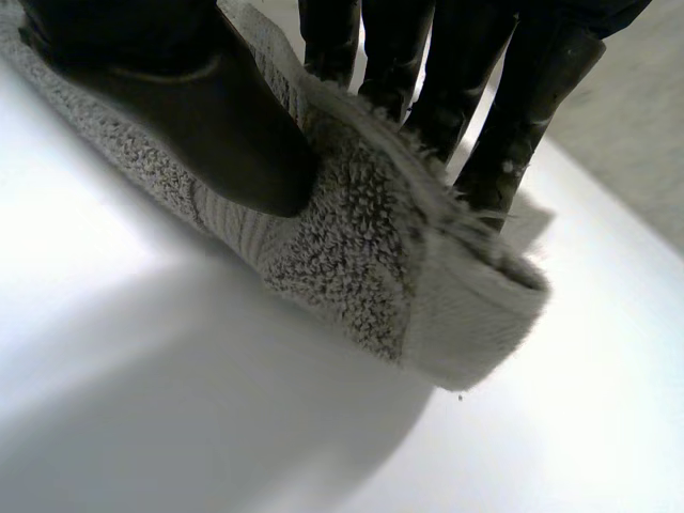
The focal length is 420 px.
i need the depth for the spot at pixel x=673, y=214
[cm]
Estimated at 59cm.
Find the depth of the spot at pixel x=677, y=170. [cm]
It's about 57cm away.
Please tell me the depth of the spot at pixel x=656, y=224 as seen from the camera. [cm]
The depth is 60cm.
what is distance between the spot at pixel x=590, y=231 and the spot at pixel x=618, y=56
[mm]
Roughly 278mm.
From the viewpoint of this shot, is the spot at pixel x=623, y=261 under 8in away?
nope
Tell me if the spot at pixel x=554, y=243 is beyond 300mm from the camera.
yep
